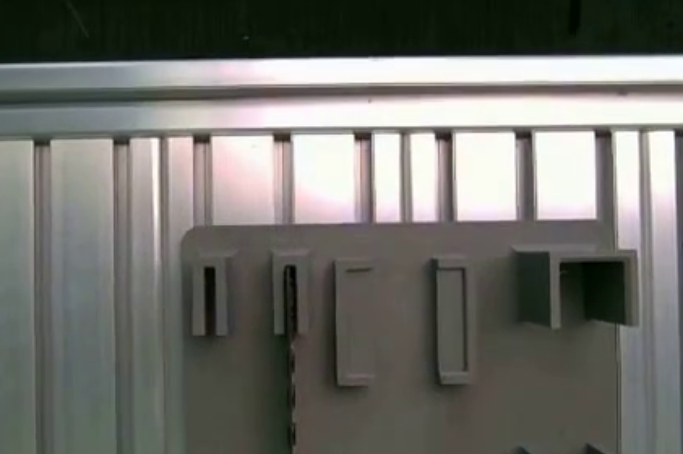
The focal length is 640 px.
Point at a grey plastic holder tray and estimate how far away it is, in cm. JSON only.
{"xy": [458, 344], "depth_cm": 29.9}
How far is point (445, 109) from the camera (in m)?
0.317
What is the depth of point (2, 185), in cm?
31.5
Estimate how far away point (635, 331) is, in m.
0.314
